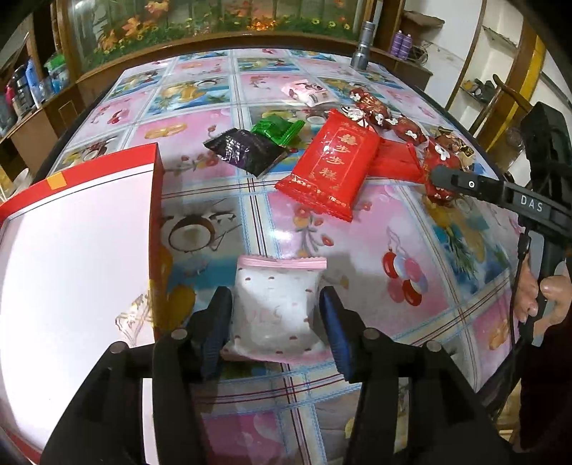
farther item, point <182, 306> vs point <382, 113> ... point <382, 113>
viewer distance to point <298, 318> ... 10 centimeters
line length point <158, 270> to point <253, 416> ... 10 centimeters
distance to point <382, 293> minus distance to point <253, 416> ... 4 centimeters
true distance point <382, 113> to point <382, 293> ... 23 centimeters
3D dist point <182, 306> to point <113, 332> ... 5 centimeters
point <113, 332> distance from lens ... 10 centimeters
